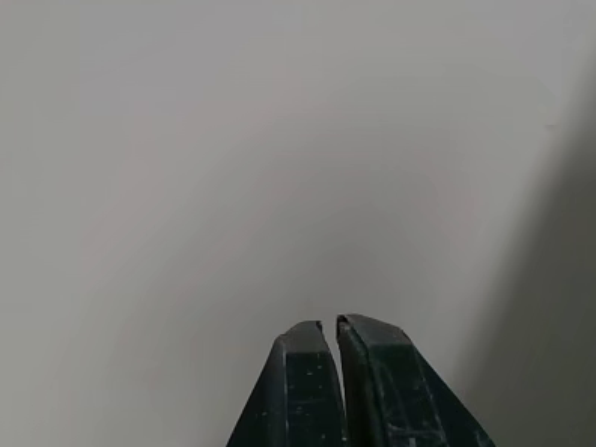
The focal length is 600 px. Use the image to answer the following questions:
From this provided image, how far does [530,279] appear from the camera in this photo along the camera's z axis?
0.478ft

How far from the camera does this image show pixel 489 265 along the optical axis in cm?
15.2

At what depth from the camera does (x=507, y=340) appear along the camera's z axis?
0.463ft

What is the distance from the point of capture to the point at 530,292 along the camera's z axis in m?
0.144

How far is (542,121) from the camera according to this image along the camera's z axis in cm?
16.3

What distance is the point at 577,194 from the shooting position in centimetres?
15.0

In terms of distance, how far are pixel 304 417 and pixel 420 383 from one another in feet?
0.053

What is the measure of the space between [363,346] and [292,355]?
0.010 m

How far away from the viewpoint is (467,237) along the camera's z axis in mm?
157

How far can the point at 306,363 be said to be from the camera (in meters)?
0.078

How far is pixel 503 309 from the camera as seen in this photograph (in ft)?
0.476

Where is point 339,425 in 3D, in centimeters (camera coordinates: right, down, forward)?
(0.5, 2.4, 6.8)

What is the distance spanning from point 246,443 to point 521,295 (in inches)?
3.85

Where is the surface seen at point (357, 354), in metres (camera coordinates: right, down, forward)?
(0.008, 0.018, 0.082)

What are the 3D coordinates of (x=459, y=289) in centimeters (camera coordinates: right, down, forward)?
(4.1, 1.7, 15.2)
